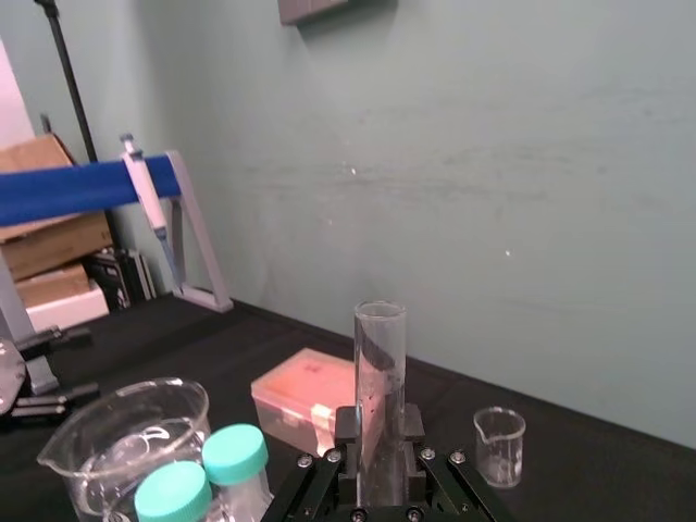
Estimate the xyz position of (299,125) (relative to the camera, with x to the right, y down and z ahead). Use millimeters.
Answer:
(-115, -312, 937)

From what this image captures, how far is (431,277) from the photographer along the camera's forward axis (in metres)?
0.831

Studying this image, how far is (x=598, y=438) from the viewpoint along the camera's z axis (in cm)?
37.7

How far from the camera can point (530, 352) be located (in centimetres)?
74.2

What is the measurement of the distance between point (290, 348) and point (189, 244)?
0.964 metres

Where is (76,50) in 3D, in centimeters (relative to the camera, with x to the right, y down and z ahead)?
(-101.5, -80.2, 156.3)

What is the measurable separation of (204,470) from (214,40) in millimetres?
1078

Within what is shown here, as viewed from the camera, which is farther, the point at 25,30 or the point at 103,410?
the point at 25,30

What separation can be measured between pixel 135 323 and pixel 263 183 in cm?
49.0

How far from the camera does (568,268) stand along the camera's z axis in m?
0.655

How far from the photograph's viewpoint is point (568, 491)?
13.05 inches

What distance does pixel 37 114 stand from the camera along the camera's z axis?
6.813 feet

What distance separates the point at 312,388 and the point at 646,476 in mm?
283

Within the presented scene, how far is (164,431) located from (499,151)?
598 mm

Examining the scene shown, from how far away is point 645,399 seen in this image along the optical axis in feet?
2.094

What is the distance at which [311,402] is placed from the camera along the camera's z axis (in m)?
0.382

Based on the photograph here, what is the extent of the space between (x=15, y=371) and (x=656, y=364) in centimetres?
77.1

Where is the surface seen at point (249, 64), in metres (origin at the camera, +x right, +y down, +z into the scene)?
(-0.237, -0.469, 0.981)

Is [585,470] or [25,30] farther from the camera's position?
[25,30]

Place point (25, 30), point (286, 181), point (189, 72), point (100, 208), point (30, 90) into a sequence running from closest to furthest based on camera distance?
point (100, 208), point (286, 181), point (189, 72), point (25, 30), point (30, 90)

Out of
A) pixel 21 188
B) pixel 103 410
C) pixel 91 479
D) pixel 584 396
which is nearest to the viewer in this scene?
pixel 91 479

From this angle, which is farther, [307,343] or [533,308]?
[533,308]

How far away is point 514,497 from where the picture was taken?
0.331 metres
